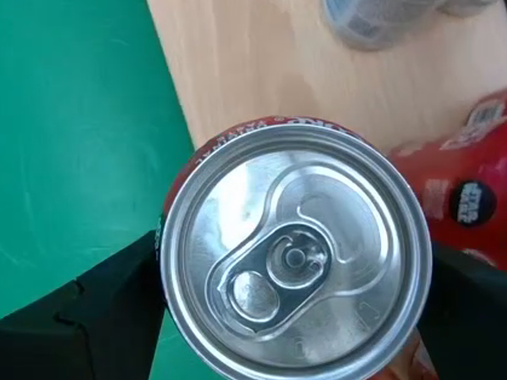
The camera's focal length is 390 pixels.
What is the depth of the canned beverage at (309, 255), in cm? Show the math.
Real span ≈ 5.7 cm
Edges: (159, 255), (430, 255)
Span in the image = 430 − 159 = 271 px
Depth = focal length × real span / span in the image = 390 × 5.7 / 271 = 8.2 cm
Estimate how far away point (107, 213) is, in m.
0.24
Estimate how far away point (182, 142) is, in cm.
24.8
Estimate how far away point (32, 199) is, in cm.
23.8
